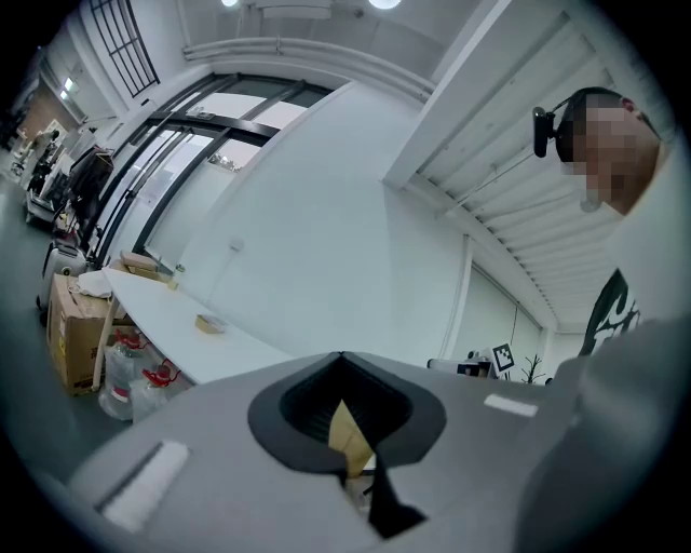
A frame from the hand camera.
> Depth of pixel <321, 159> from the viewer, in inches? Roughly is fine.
51 in
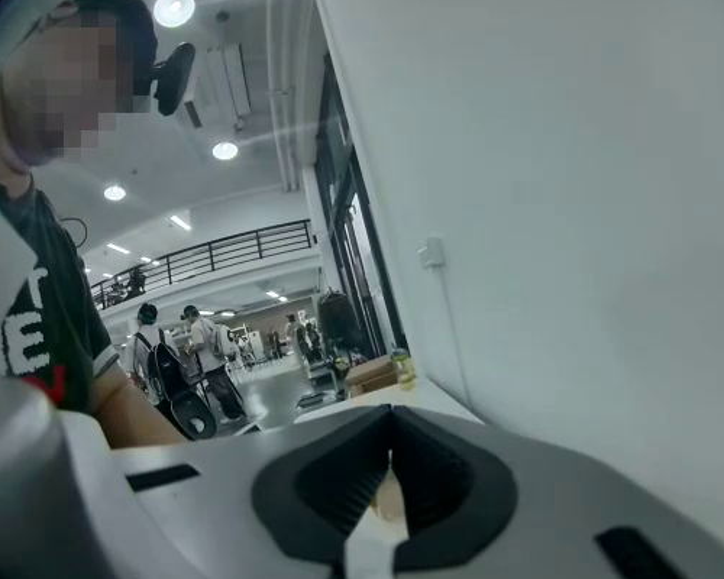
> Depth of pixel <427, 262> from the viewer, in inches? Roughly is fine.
27 in
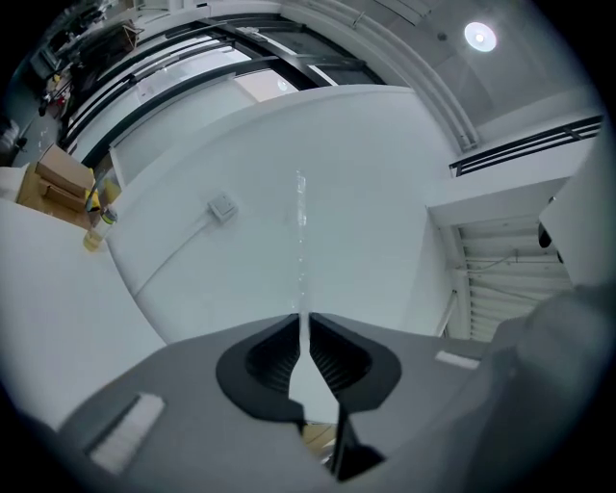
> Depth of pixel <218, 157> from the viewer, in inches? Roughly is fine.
19 in
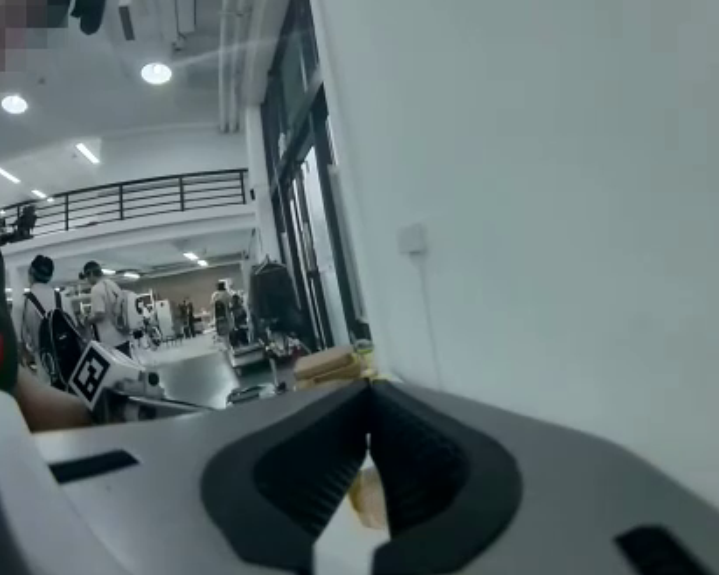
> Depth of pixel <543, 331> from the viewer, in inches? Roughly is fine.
18 in
